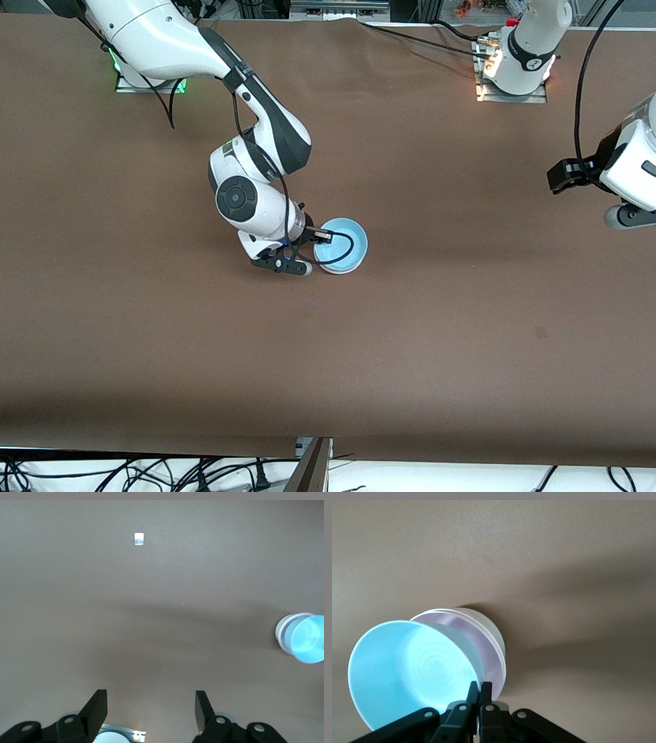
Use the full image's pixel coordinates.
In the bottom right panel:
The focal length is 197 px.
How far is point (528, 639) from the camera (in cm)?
22.0
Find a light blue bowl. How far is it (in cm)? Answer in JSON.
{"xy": [408, 667], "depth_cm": 19.3}
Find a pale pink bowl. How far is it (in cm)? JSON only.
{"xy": [490, 651], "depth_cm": 21.9}
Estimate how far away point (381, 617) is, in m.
0.262
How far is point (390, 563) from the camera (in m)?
0.235
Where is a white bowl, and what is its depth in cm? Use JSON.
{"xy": [484, 619], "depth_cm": 21.2}
